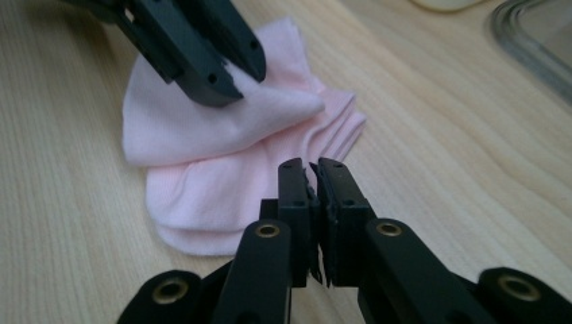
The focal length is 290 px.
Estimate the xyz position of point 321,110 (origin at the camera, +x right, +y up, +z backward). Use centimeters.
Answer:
(1.4, 1.9, -11.0)

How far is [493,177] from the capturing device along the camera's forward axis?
0.132 meters

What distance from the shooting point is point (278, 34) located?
11.4cm

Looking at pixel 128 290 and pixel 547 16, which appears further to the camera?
pixel 547 16

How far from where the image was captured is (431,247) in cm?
11.7

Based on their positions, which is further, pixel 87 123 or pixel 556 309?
pixel 87 123

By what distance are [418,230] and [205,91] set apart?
9.9 cm

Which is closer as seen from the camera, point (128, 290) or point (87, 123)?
point (128, 290)

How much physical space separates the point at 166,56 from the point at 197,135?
32 millimetres

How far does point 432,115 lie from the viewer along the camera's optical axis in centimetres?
14.8

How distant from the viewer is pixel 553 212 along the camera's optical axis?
0.411ft

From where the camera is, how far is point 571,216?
4.90 inches

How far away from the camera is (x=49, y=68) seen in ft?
0.515

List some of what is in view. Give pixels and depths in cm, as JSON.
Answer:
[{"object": "sock", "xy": [201, 188], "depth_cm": 10.2}]

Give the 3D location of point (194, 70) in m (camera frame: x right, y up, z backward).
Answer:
(-0.028, 0.028, -0.091)

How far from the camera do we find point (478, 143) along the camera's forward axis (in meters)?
0.140

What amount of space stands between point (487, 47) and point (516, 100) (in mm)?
39

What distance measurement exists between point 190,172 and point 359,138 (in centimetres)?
7.8
